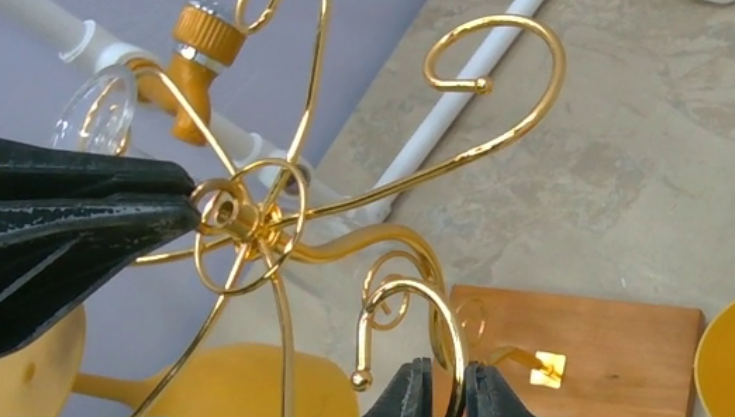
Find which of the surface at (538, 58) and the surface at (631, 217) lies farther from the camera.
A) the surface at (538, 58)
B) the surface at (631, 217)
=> A
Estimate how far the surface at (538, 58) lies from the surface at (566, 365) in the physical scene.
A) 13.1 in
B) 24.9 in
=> A
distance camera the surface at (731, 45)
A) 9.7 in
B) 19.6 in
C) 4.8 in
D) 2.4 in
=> B
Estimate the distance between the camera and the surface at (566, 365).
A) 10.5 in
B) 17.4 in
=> B
